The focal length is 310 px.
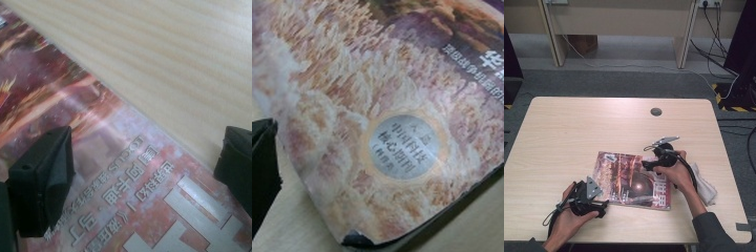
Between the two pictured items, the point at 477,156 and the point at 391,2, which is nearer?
the point at 477,156

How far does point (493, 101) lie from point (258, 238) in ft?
0.305

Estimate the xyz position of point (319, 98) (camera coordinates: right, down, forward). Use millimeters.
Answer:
(-21, -10, 108)

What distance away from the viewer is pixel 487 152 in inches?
3.60

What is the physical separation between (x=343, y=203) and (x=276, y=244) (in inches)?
1.37

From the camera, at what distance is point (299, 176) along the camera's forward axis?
0.325 feet

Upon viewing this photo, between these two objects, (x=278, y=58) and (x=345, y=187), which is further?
(x=278, y=58)

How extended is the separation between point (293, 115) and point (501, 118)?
0.069 meters

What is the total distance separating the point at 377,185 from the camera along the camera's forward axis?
93 millimetres

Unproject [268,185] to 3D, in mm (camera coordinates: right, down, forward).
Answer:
(-31, 17, 86)

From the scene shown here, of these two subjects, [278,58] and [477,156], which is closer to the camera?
[477,156]

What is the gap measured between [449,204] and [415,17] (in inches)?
2.68

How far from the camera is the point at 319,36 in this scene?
0.123m

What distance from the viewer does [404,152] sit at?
95mm

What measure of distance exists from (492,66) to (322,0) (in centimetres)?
7.9

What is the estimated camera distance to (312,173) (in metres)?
0.098

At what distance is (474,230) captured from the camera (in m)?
0.100

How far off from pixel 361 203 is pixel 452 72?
5.1 centimetres

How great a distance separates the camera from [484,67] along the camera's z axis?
10.0cm

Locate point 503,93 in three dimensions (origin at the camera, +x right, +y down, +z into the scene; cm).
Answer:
(3.9, -1.0, 9.6)

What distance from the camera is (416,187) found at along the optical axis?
0.300 feet
